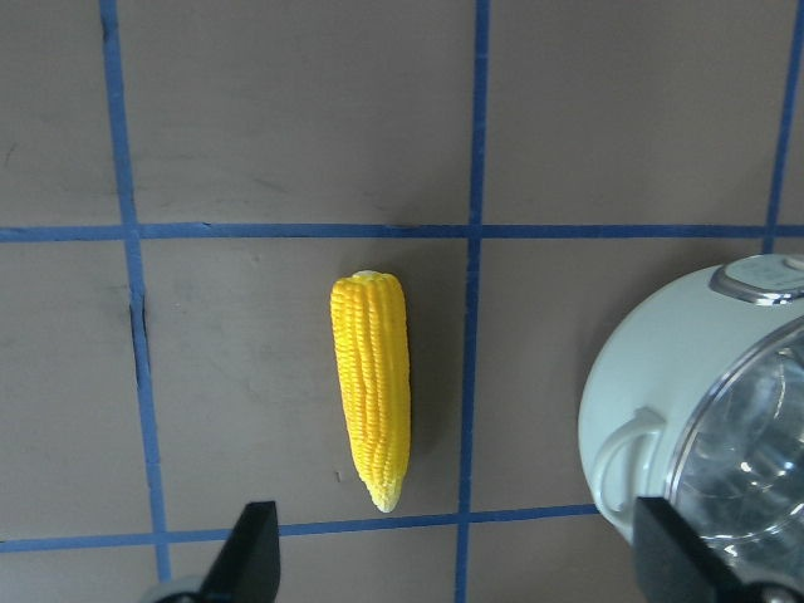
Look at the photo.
Considering the lid at x=755, y=524 and the corn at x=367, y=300, the one nearest the gripper tips turns out to be the corn.
